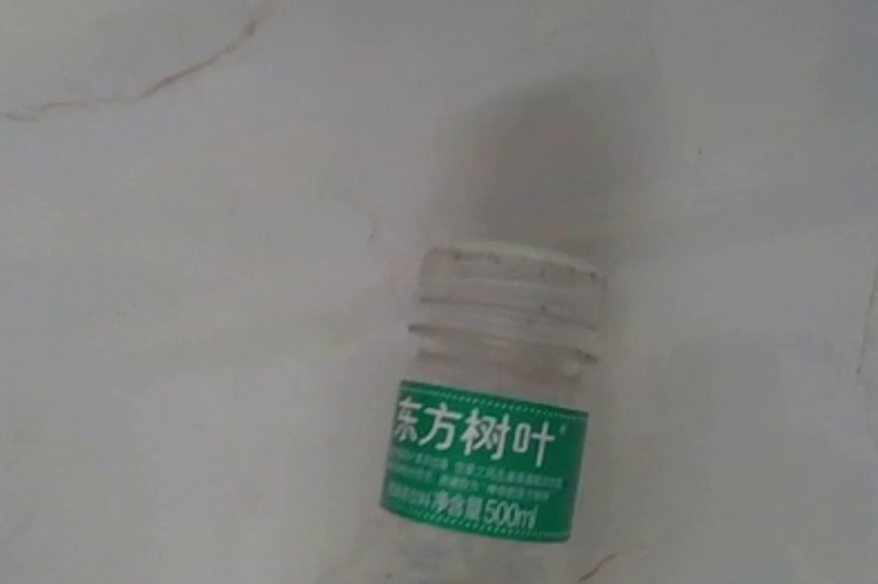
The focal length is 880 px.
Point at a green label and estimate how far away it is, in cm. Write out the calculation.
Pixel: (480, 464)
Edge pixels: (391, 448), (578, 479)
Size in pixels = sqrt((578 - 391)^2 + (479 - 448)^2) = 190 px
Physical size ≈ 3.8 cm
Distance from the camera = focal length * physical size / size in pixels = 880 * 3.8 / 190 = 17.6 cm
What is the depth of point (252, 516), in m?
0.233
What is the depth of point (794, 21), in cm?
19.7
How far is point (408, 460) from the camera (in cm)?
17.4
